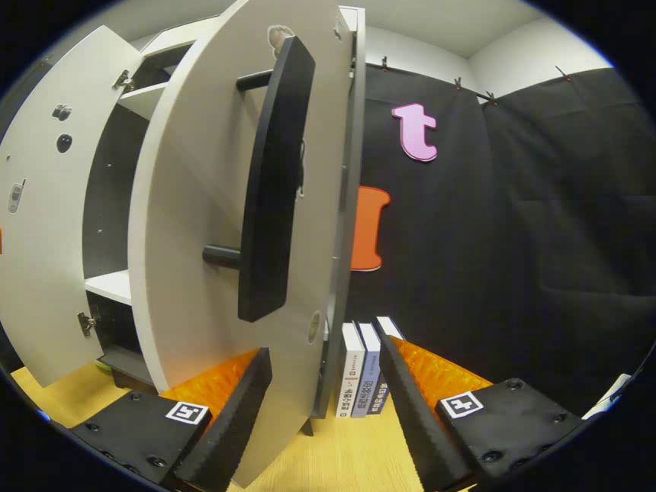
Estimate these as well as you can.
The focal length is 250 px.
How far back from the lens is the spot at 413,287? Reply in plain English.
From the viewpoint of this photo, the spot at 413,287 is 84.0 centimetres away.
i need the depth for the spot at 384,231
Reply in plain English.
The depth of the spot at 384,231 is 83.0 centimetres.
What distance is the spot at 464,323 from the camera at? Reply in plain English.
The range from the camera to the spot at 464,323 is 84.1 centimetres.
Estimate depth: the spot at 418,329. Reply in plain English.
The distance between the lens and the spot at 418,329 is 84.8 centimetres.
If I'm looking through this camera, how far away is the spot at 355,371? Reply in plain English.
The spot at 355,371 lies at roughly 44.7 centimetres from the camera.
